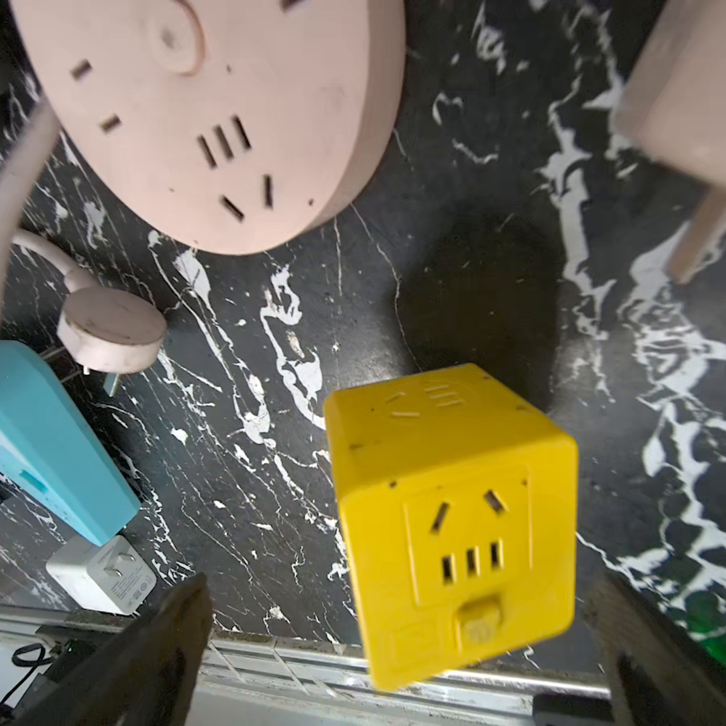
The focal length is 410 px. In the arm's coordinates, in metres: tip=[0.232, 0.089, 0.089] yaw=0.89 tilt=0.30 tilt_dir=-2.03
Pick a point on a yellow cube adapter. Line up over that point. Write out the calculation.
Yellow cube adapter: pixel (453, 464)
Where the gripper would land: (406, 600)
Error right in the picture ~ 0.006 m
Error up in the picture ~ 0.027 m
Picture right, in the arm's axes = (cos(yaw), sin(yaw)) = (cos(0.89), sin(0.89)) = (0.629, 0.777)
Picture up, in the arm's axes = (-sin(yaw), cos(yaw)) = (-0.777, 0.629)
Move = error right * picture right + error up * picture up = 0.006 * (0.629, 0.777) + 0.027 * (-0.777, 0.629) = (-0.017, 0.022) m
New position = tip + move = (0.232, 0.089) + (-0.017, 0.022) = (0.215, 0.111) m
Length of the move = sqrt((-0.017)**2 + 0.022**2) = 0.028 m
Lined up before moving (within 0.02 m)? 0.028 >= 0.02, so no
